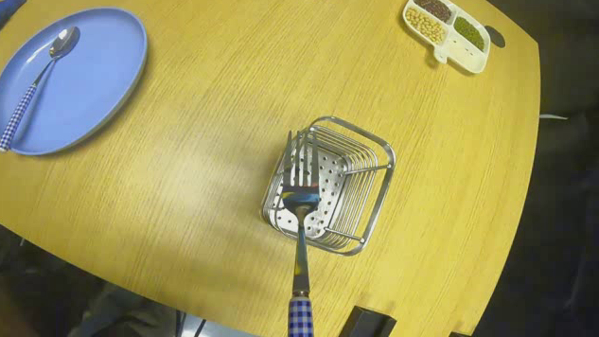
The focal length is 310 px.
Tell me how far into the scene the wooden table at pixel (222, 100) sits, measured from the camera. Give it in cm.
32.2 cm
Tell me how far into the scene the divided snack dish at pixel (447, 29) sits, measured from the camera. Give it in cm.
39.8 cm
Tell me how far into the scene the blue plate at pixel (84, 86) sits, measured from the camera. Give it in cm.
28.0 cm
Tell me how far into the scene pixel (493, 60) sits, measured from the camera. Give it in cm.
43.2 cm
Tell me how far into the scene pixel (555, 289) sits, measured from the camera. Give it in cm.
40.8 cm
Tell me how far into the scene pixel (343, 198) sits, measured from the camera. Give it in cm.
32.1 cm
